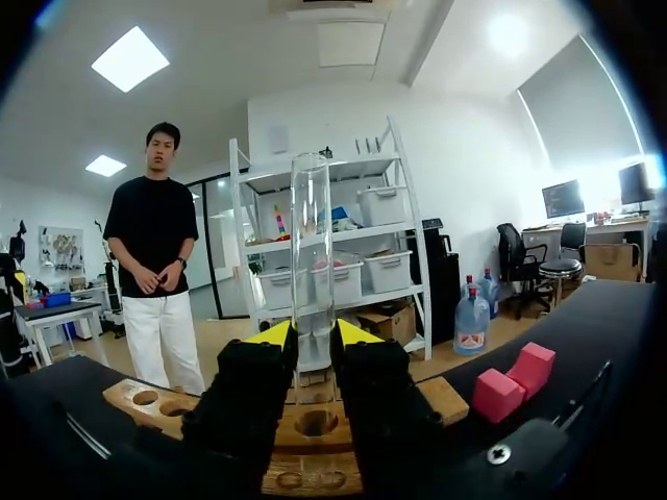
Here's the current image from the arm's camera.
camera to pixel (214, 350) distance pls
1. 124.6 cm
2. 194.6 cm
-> 2
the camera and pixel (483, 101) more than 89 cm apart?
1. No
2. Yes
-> 2
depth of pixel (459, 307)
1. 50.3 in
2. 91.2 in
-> 1
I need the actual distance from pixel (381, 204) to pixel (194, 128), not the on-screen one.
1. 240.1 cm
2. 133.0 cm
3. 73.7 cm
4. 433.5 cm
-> 1
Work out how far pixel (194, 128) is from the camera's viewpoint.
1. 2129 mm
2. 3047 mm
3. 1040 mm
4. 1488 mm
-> 1
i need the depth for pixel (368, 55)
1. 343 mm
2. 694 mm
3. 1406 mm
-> 3
